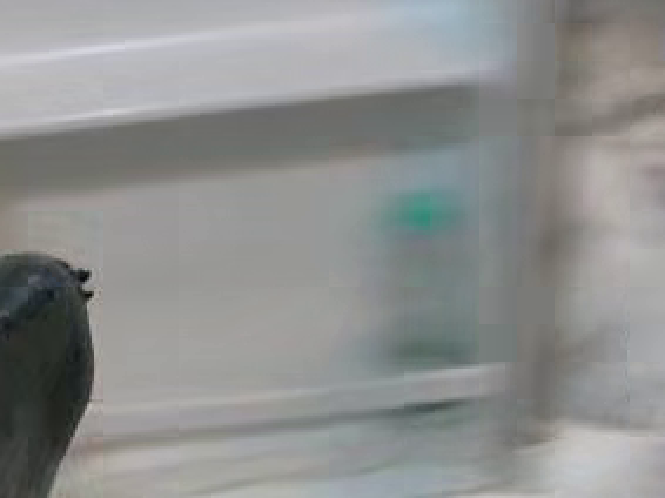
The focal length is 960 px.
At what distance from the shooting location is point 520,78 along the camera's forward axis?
1.697 feet

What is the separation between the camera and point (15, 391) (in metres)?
0.08

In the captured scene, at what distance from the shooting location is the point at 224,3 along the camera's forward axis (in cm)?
54.3

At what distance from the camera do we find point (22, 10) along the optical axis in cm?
55.1

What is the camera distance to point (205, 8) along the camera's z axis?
54.6cm

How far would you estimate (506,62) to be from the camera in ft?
1.70
